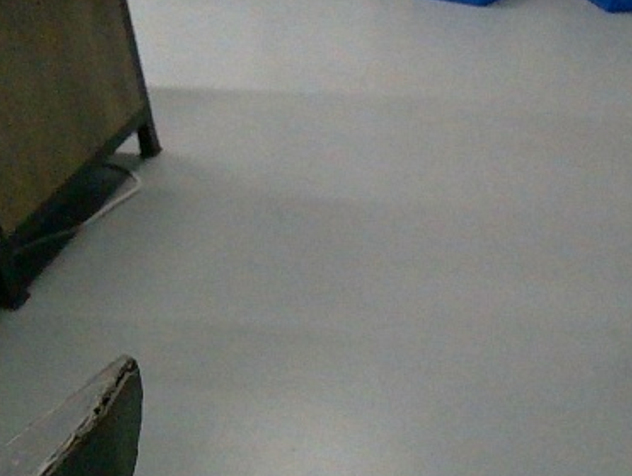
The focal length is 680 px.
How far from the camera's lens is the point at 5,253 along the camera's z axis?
4.118 feet

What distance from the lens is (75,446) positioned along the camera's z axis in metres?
0.081

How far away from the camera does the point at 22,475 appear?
7.5cm

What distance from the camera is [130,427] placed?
0.313 ft

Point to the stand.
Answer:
(22,72)
